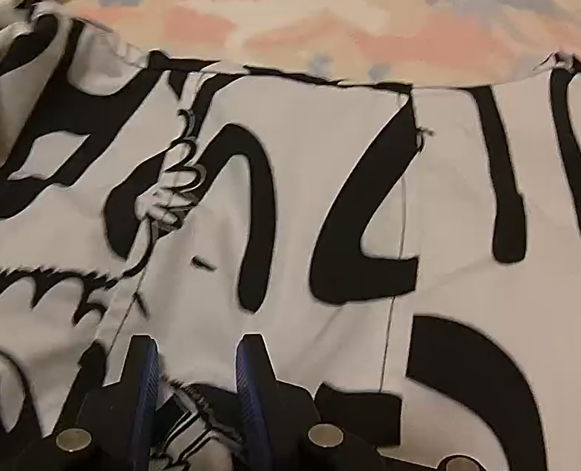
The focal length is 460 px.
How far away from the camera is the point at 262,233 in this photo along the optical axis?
0.15m

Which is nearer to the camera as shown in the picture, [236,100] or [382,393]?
[382,393]

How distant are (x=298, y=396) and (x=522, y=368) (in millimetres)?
80

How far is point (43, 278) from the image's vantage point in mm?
134

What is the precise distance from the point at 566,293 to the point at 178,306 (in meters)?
0.13

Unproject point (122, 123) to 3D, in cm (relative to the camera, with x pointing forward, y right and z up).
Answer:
(18.3, -7.0, 4.9)

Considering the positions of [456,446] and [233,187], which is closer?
[456,446]

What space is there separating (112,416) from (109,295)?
5.9 cm

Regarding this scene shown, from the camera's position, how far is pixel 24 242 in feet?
0.47

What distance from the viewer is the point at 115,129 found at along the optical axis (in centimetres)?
18.0

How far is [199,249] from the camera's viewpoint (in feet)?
0.47

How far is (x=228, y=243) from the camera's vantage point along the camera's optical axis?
14.5cm

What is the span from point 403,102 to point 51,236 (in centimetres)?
15.6

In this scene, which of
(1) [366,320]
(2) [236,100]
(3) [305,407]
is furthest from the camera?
(2) [236,100]

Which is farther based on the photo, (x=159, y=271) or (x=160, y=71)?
(x=160, y=71)

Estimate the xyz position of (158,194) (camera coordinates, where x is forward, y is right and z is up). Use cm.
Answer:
(15.7, -4.6, 1.5)

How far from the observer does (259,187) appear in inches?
6.30

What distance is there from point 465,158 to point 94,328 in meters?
0.15

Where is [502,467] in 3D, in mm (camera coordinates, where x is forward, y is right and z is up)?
(110, 65, -64)

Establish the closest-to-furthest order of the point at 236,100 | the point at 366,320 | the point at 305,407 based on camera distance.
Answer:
the point at 305,407 < the point at 366,320 < the point at 236,100

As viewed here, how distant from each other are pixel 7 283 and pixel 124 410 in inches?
3.19

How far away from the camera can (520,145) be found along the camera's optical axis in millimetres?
187

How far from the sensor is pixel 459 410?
118mm
